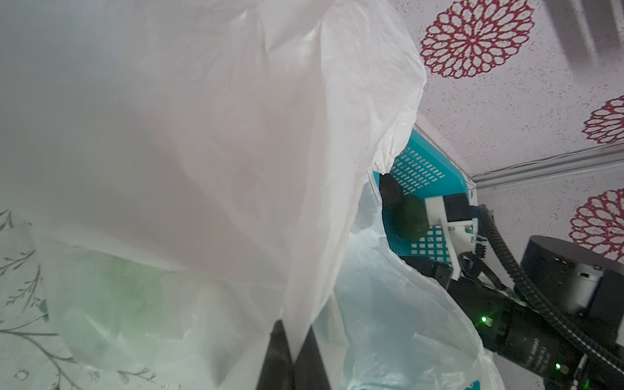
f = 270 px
Prompt: i need the depth for the surface at (609,2)
Response: roughly 42.0 centimeters

Prompt: Depth of the surface at (571,3) from the viewer?
Response: roughly 42.6 centimeters

Prompt: Looking at this photo, what's the depth of the surface at (479,160)?
Response: roughly 78.5 centimeters

Prompt: Which is nearer to the camera, would you say: the surface at (587,368) or the surface at (448,59)?
Response: the surface at (587,368)

Prompt: I'd like to know the distance between the surface at (91,304) and the surface at (587,368).
Response: roughly 39.3 centimeters

